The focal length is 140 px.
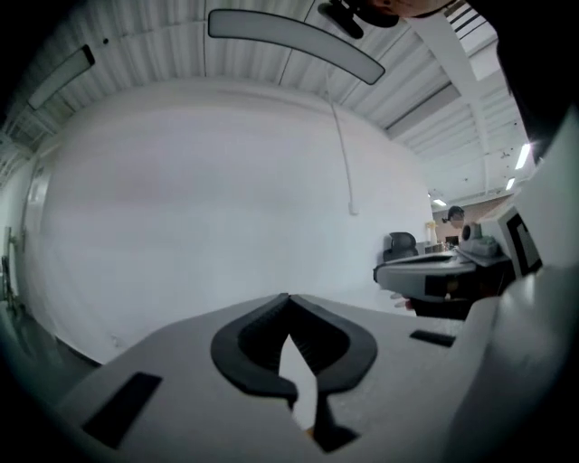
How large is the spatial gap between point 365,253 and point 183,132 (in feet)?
5.489

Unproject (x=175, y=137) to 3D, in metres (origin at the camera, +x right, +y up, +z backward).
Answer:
(-0.818, 0.681, -0.698)

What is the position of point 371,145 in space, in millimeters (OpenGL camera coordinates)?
(962, 995, -1282)

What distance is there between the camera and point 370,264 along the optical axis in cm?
98.3

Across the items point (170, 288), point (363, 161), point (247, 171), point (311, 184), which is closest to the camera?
point (170, 288)

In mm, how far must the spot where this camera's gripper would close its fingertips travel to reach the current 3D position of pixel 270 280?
693

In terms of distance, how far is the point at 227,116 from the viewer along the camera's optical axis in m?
0.836

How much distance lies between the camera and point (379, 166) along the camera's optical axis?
4.089 ft

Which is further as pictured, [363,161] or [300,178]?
[363,161]

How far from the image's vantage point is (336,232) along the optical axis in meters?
0.934

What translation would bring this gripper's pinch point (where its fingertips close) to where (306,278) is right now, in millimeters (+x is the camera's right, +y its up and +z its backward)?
(104, -240, -703)

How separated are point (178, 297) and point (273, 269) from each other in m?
0.573

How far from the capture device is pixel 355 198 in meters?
1.046

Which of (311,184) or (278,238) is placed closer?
(278,238)

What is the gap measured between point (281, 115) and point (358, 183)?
2.963 ft

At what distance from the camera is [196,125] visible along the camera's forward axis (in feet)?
2.480

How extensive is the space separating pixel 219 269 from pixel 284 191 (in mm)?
622

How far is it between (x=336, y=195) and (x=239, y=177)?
2.331ft

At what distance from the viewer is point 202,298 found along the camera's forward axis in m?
0.634

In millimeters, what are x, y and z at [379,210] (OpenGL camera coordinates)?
(846, 191, -1120)

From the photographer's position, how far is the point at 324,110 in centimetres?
115.2

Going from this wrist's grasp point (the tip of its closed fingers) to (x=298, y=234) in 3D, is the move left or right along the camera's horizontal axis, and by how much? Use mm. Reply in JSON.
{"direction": "right", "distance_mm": 60}

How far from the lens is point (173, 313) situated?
569mm

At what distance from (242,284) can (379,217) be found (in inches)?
48.39

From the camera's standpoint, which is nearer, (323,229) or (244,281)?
(244,281)

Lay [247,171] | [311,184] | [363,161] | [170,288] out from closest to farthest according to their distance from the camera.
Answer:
1. [170,288]
2. [247,171]
3. [311,184]
4. [363,161]

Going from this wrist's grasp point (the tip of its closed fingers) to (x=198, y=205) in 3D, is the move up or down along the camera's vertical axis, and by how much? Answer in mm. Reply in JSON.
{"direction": "up", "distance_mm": 200}
